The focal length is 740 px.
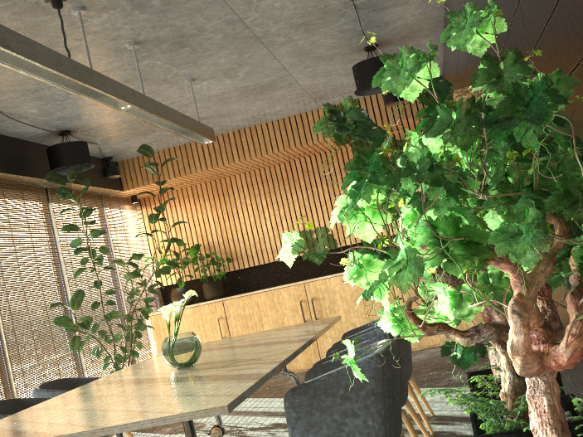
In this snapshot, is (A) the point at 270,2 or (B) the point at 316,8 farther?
(B) the point at 316,8

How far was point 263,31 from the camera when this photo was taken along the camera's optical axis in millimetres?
6329

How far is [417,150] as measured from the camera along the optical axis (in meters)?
1.45

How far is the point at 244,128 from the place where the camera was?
10123mm

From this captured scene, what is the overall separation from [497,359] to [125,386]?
286 centimetres

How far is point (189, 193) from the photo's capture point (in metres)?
11.5

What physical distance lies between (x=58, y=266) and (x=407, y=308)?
23.8ft

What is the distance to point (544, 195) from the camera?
1.45 metres

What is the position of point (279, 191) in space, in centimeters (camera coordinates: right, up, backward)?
(-19, 41, -1118)

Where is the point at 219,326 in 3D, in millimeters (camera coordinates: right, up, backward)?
(-1045, -1561, -10576)

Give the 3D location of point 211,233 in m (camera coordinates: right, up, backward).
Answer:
(-1.24, -0.23, -11.43)

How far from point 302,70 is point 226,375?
14.2 feet

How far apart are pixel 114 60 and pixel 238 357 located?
9.07 feet

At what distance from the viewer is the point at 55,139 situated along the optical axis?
8.44m

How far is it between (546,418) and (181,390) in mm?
2860

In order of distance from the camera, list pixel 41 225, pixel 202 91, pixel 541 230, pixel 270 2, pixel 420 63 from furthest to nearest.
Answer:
pixel 41 225, pixel 202 91, pixel 270 2, pixel 420 63, pixel 541 230

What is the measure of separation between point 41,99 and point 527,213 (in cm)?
626

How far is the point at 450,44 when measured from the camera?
1.61m

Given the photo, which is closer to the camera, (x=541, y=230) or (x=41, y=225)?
(x=541, y=230)

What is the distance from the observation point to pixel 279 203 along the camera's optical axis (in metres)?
11.2

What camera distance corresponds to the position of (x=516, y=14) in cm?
315

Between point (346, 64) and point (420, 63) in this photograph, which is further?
point (346, 64)

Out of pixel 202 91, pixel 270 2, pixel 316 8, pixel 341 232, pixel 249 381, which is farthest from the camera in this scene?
pixel 341 232
